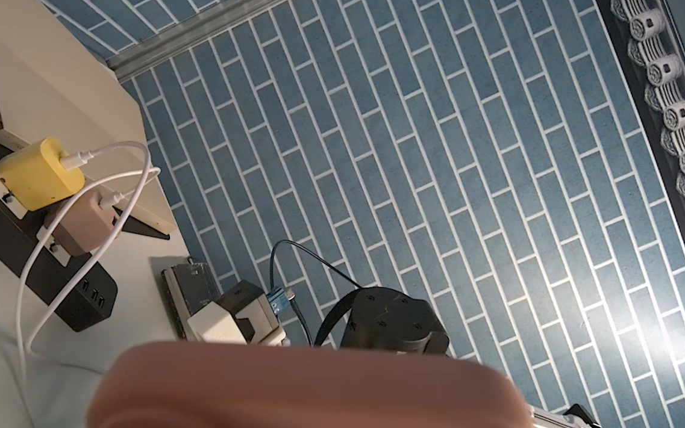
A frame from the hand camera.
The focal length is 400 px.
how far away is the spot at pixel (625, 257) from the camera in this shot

0.795 m

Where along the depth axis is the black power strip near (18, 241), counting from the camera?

0.294 m

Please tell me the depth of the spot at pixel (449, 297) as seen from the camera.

0.777 m

